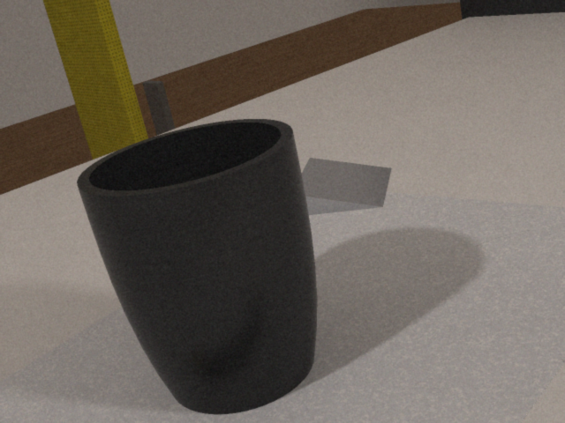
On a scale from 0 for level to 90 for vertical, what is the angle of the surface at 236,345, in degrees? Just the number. 82
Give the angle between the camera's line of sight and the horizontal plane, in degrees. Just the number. 21
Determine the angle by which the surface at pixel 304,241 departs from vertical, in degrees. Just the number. 3
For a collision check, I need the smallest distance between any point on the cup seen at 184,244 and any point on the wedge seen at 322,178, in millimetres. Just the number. 126
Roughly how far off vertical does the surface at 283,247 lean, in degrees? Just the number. 3
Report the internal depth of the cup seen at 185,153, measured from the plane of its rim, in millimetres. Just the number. 93
